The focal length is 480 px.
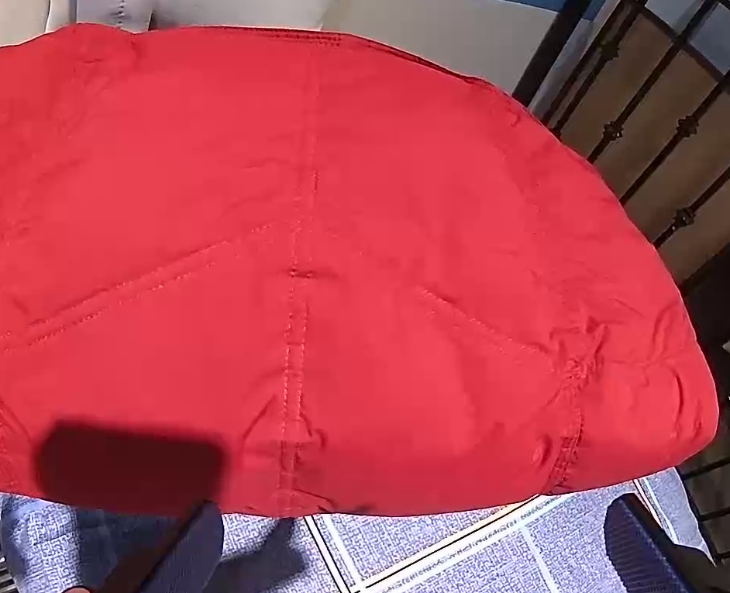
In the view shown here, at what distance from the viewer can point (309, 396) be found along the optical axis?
0.633 ft

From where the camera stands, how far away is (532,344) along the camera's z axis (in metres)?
0.223

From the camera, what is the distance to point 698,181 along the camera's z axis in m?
0.667

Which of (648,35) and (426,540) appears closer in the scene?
(426,540)

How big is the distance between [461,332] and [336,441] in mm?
74

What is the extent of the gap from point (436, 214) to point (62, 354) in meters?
0.177

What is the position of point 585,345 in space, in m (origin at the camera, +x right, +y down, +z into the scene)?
(0.116, 0.024, 0.233)

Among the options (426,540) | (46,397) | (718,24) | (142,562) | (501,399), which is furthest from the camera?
(718,24)

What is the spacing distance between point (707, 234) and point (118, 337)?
86.7cm

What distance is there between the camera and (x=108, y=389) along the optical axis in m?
0.170

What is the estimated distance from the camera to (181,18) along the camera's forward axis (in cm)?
30.2

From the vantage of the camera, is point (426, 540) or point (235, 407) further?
point (426, 540)

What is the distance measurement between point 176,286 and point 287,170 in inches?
2.79

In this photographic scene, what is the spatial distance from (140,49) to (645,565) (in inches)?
12.26

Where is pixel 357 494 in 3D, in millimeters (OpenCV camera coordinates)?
(-5, 93, 214)

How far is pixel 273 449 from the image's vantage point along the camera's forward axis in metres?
0.194

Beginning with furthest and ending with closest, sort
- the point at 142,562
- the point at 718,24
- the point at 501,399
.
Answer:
the point at 718,24 → the point at 501,399 → the point at 142,562

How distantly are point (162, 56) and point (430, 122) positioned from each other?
5.98 inches

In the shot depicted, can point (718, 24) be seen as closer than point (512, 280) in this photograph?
No

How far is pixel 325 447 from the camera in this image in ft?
0.643

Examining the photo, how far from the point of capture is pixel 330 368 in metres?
0.195

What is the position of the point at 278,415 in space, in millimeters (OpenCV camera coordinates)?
(-36, 48, 191)

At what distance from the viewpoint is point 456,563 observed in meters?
0.344
